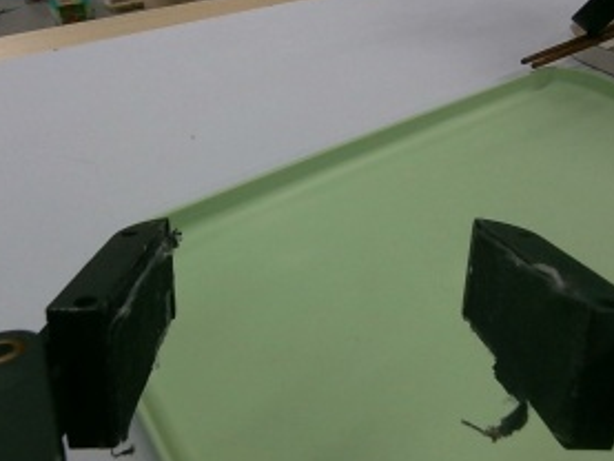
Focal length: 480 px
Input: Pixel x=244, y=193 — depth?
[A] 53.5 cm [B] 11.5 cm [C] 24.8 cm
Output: [C] 24.8 cm
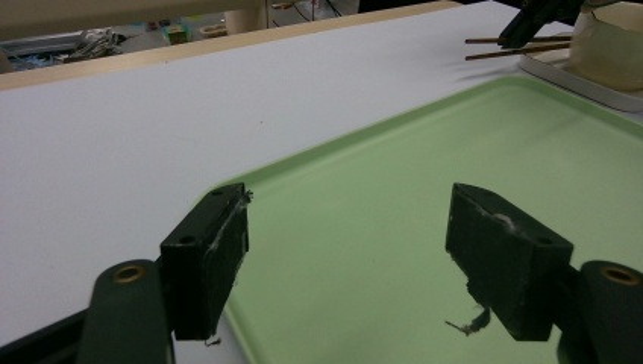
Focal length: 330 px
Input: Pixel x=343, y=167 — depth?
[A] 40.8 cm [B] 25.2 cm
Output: [B] 25.2 cm
